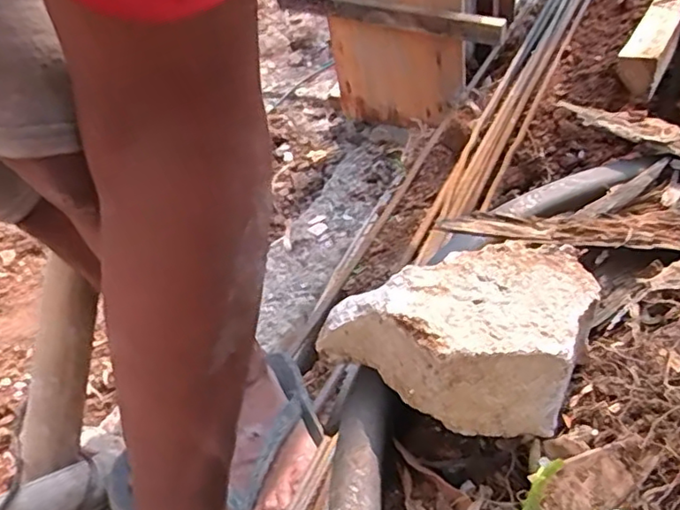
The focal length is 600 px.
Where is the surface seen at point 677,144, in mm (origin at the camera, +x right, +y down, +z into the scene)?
(266, -88, 442)

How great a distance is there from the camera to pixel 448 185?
900mm

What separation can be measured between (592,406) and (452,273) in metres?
0.10

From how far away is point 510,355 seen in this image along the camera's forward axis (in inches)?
10.73

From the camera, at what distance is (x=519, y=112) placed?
96.9 cm

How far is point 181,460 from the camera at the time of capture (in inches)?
13.09

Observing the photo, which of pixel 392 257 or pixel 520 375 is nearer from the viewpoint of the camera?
pixel 520 375

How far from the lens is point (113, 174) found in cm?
29.3

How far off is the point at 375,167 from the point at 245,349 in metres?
0.94

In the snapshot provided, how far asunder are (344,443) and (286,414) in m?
0.34

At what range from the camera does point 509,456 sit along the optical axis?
31.5 centimetres

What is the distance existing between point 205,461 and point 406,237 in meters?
0.60

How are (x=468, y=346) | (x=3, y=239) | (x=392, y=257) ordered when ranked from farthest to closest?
(x=3, y=239) → (x=392, y=257) → (x=468, y=346)

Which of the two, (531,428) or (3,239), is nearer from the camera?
(531,428)

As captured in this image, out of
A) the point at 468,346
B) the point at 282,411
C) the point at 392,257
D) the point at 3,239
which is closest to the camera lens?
the point at 468,346

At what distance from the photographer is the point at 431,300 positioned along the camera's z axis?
30.7 centimetres

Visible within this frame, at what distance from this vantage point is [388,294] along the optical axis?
319mm

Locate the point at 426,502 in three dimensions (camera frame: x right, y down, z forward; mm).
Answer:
(46, 129, 306)

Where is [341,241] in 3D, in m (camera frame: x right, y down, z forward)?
(0.007, -0.023, 1.095)

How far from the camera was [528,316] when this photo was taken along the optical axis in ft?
0.96

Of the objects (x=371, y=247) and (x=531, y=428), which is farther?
(x=371, y=247)

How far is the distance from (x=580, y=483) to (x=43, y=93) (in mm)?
297

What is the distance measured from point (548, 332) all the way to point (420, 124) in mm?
1058
